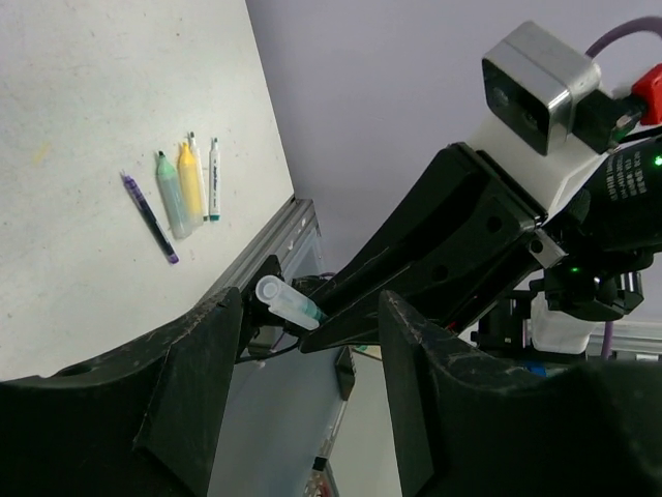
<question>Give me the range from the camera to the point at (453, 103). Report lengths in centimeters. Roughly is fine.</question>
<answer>66 cm</answer>
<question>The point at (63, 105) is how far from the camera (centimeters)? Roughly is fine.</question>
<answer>36 cm</answer>
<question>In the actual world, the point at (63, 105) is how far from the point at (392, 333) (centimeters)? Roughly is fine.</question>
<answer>38 cm</answer>
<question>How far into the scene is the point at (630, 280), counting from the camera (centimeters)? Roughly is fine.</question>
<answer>28 cm</answer>
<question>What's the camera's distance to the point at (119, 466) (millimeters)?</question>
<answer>68 mm</answer>
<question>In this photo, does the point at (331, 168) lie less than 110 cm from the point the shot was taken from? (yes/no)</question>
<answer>Yes</answer>
